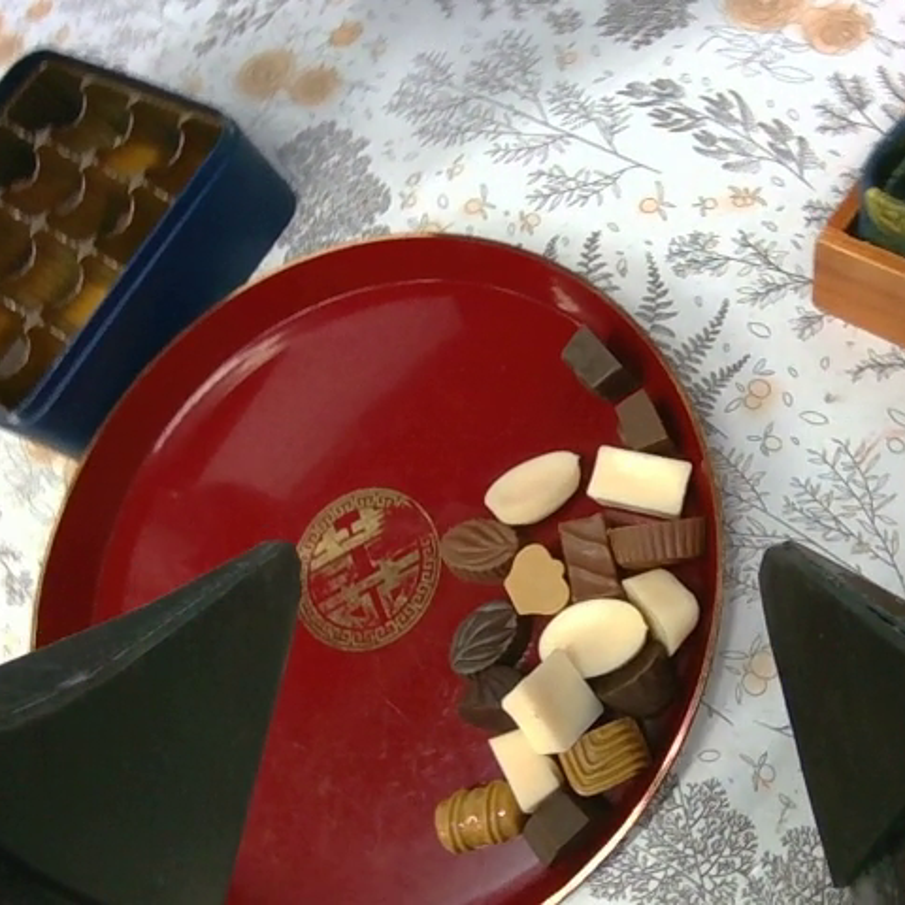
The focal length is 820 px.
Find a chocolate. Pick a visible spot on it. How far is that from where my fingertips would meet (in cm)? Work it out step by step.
Where the fingertips would meet: pixel (529, 562), depth ≈ 14.9 cm
Chocolate: pixel (589, 359), depth ≈ 32.5 cm
Forward = object depth − fingertip depth = 32.5 − 14.9 = 17.6 cm
Right of the fingertips ≈ 2.3 cm
Down from the fingertips ≈ -5.9 cm
Distance = √(forward² + right² + down²) = √(17.6² + 2.3² + (-5.9)²) = 18.7 cm
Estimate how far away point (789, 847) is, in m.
0.272
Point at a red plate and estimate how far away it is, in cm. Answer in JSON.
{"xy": [340, 406], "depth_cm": 38.1}
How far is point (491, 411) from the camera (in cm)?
35.6
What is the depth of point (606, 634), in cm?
29.3
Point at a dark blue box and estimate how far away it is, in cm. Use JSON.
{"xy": [95, 212], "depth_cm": 43.4}
